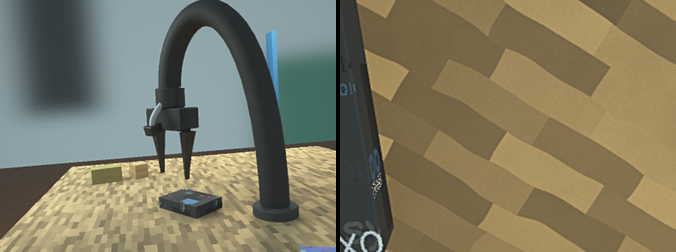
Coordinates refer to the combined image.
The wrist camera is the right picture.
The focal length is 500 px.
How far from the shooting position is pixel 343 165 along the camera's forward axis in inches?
5.45

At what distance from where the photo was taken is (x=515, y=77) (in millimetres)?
166

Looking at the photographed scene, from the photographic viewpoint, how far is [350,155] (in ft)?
0.454

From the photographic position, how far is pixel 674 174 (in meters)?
0.176

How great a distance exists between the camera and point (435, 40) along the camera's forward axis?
0.161m

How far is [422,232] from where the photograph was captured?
0.170m

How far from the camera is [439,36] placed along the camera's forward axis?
161mm
